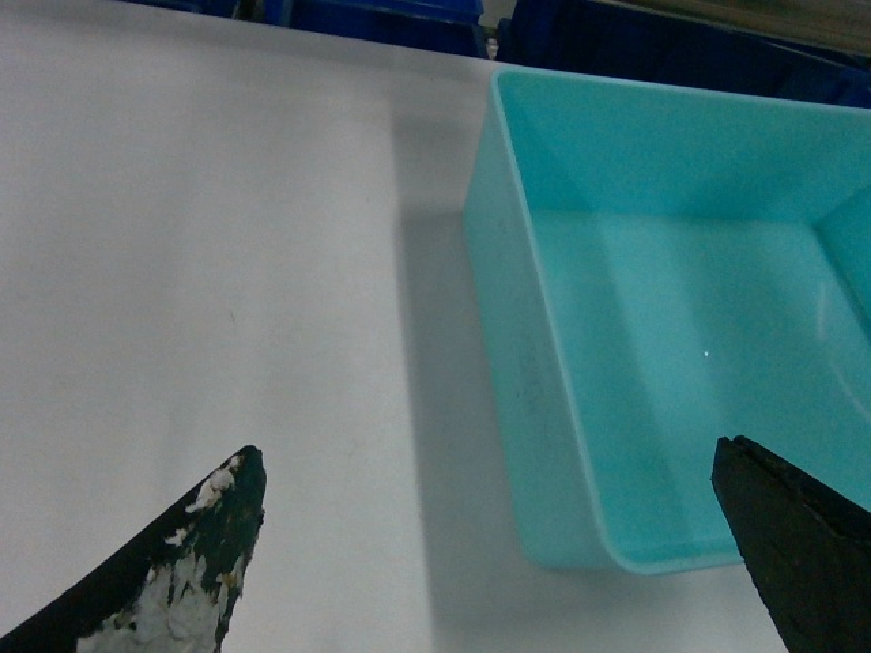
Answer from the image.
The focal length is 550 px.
**Question:** How far must the arm move sideways so the gripper is aligned with the light turquoise blue bin?
**Answer:** Right 152 mm

**Question:** Determine the axial distance between the fingertips and the light turquoise blue bin.
**Answer:** 295 mm

